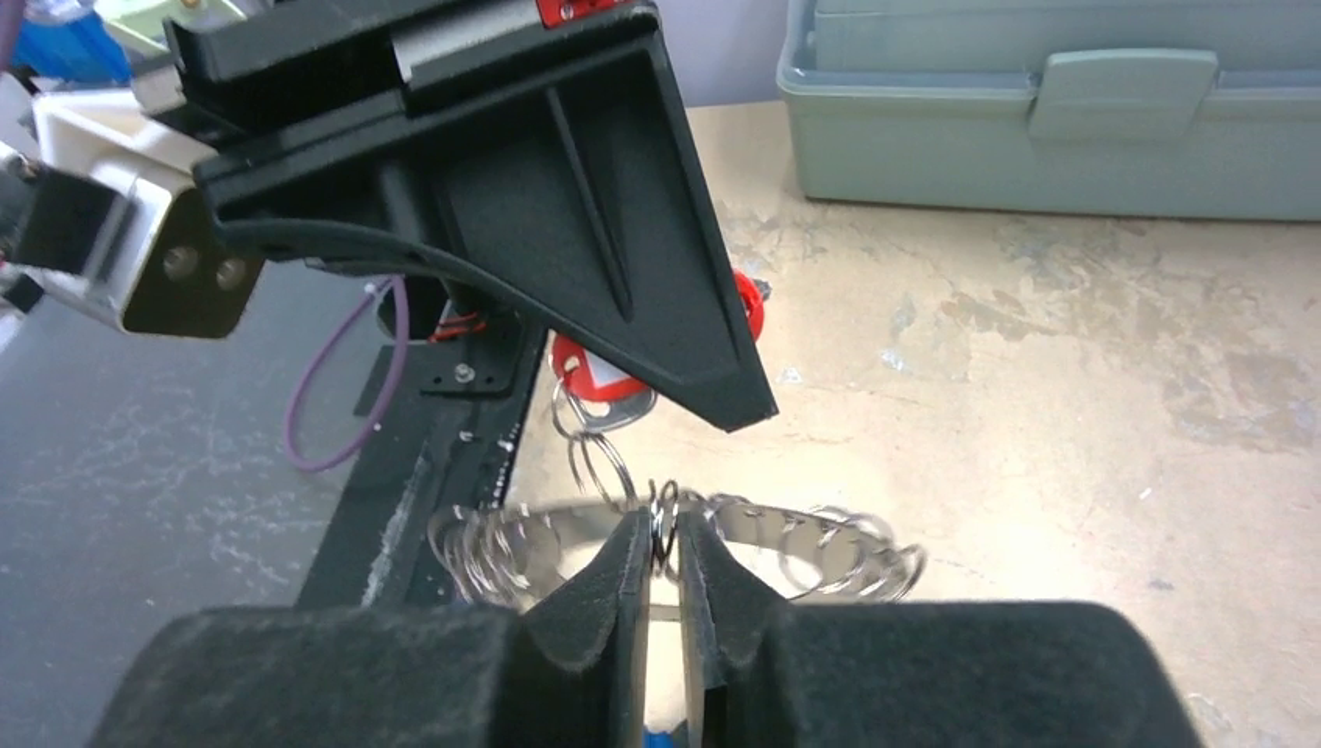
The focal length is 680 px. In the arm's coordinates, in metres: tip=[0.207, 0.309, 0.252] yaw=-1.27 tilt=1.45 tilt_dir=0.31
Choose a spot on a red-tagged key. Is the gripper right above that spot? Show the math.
Red-tagged key: at (594, 381)
Going straight down, the gripper lands at: (731, 716)
Offset right in the picture ≈ -0.014 m
Offset up in the picture ≈ 0.023 m
Picture right, in the arm's axes = (cos(yaw), sin(yaw)) = (cos(-1.27), sin(-1.27)) = (0.296, -0.955)
Picture up, in the arm's axes = (-sin(yaw), cos(yaw)) = (0.955, 0.296)
Move = offset right * picture right + offset up * picture up = -0.014 * (0.296, -0.955) + 0.023 * (0.955, 0.296) = (0.018, 0.020) m
Target = tip + move = (0.207, 0.309) + (0.018, 0.020) = (0.225, 0.329) m
Length of the move = sqrt(0.018^2 + 0.020^2) = 0.027 m
Lined up (within 0.02 m)? 0.027 >= 0.02, so no
